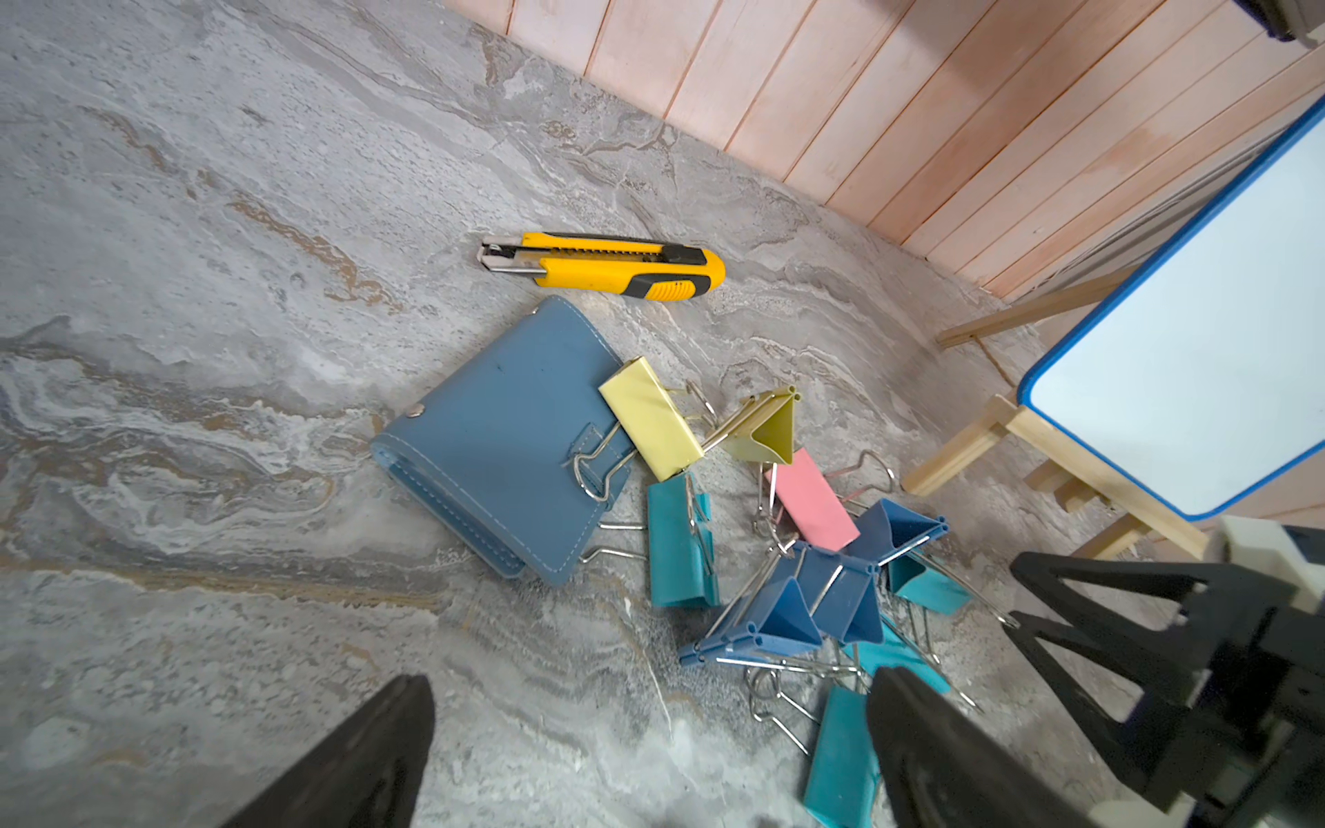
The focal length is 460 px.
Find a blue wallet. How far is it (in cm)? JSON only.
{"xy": [480, 450], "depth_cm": 16.6}
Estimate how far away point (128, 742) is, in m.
0.115
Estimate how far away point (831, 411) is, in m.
0.320
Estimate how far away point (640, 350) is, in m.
0.256
